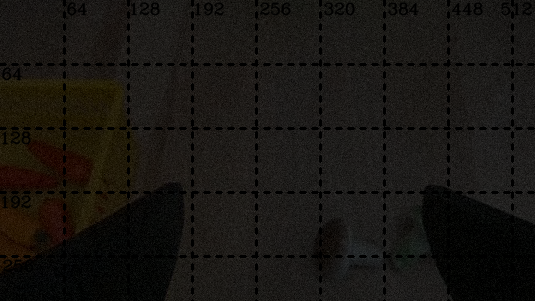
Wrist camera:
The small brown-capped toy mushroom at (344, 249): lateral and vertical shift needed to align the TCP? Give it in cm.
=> right by 2.5 cm, then down by 6.1 cm
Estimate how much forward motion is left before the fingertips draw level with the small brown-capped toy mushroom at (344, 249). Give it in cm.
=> around 6.0 cm
